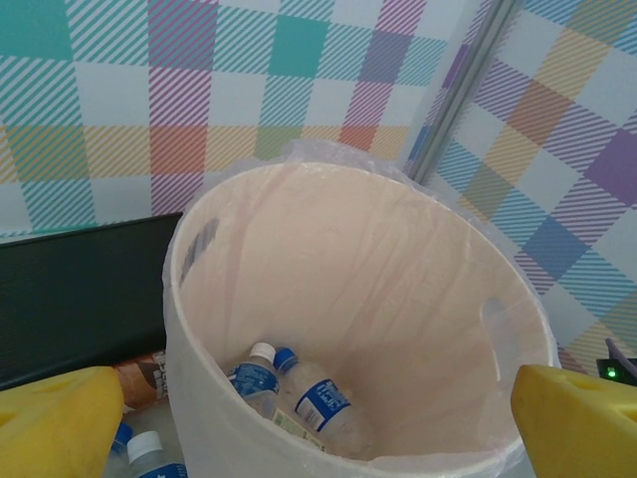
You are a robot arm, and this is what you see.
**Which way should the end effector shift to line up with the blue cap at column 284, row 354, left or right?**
Left.

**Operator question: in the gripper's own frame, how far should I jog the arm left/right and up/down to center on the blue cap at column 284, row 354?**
Left by 1.5 inches / down by 11.0 inches.

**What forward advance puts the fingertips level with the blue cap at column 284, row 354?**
~12.6 inches.

